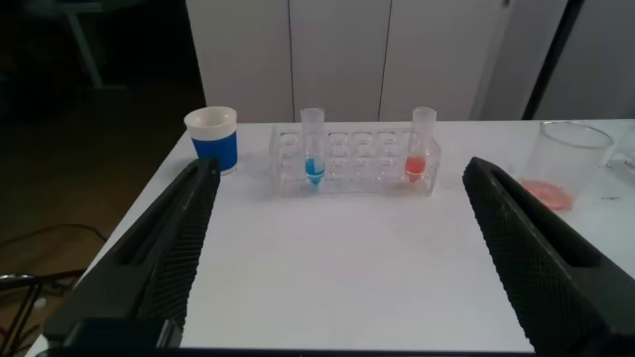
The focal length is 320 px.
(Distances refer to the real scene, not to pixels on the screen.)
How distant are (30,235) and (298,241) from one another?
5.578 feet

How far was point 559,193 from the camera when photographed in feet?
1.39

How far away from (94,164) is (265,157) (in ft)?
6.16

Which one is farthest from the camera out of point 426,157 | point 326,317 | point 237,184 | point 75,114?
point 75,114

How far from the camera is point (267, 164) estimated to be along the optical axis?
1.808 feet

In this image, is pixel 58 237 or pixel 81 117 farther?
pixel 81 117

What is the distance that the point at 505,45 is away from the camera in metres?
1.23

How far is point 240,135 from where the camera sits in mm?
637

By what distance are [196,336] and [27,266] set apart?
1519mm

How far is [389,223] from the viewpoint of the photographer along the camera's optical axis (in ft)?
1.41

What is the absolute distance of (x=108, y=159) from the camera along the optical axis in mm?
2004

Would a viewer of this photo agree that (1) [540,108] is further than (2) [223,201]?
Yes

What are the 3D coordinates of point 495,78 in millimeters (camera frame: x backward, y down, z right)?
(-1304, -404, 754)

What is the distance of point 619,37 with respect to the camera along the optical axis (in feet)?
4.60

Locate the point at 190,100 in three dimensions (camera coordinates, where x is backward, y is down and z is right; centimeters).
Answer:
(-270.9, -65.0, -102.9)

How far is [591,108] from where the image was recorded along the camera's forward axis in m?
1.60

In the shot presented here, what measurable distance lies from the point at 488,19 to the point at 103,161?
2.15 meters

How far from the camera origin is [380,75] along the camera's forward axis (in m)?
1.37

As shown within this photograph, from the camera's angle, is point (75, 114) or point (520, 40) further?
point (75, 114)

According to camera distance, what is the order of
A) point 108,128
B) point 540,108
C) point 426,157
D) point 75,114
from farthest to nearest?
point 75,114 > point 108,128 > point 540,108 > point 426,157

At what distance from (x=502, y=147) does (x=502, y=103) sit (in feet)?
2.98

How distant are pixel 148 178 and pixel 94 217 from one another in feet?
1.14

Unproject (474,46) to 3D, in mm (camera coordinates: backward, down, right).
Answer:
(-1088, -449, 558)
